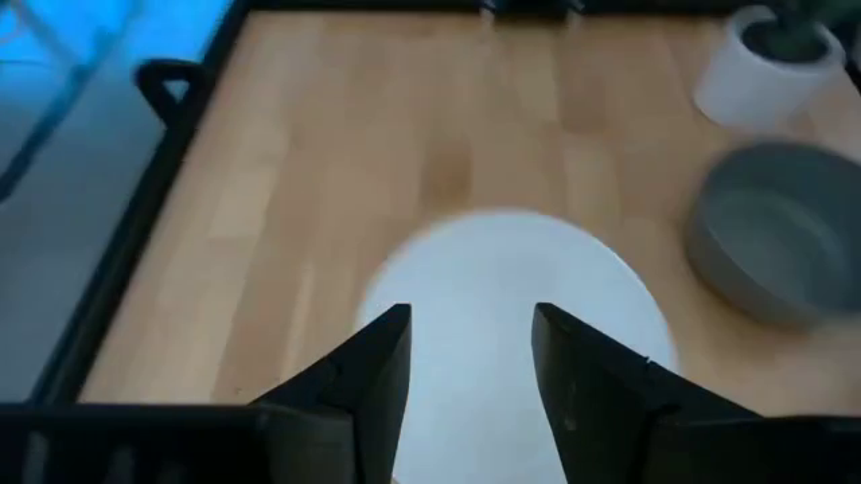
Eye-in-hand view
Input: In the picture, does the grey bowl near (x=787, y=242) sit to the left or to the right of the jaws of the gripper?
A. right
B. left
Output: A.
Input: hey, is the gripper to the right of the spiky green plant near (x=803, y=20) right now?
A. Yes
B. No
Output: B.
Input: Ignoring left and right, is the spiky green plant near (x=803, y=20) up or down from the grey bowl near (x=787, y=242) in the picture?
A. up
B. down
Output: A.
Input: Is the gripper's fingertip position short of the spiky green plant near (x=803, y=20) after moving 74 cm forward?
A. No
B. Yes
Output: A.
